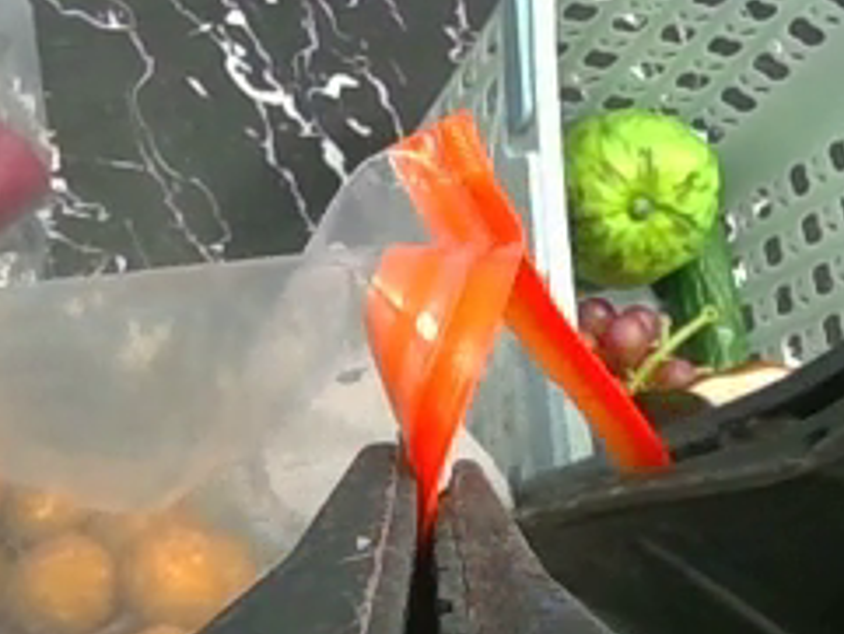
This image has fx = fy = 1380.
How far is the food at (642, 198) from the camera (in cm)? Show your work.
Physical span: about 6.9 cm
Opposite edges: (642, 110), (642, 285)
Apparent span = 285 - 110 = 175 px
Distance = focal length * physical span / apparent span = 1380 * 6.9 / 175 = 54.4 cm
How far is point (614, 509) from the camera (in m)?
0.273
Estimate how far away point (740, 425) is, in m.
0.278
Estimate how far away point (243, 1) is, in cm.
57.1
